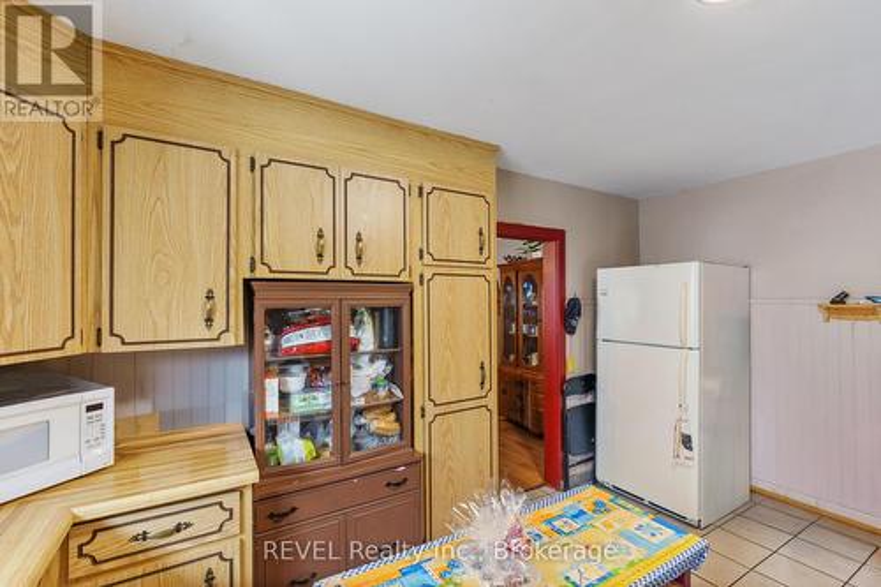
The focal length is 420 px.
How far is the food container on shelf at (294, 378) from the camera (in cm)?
193.7
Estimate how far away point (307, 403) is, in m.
1.946
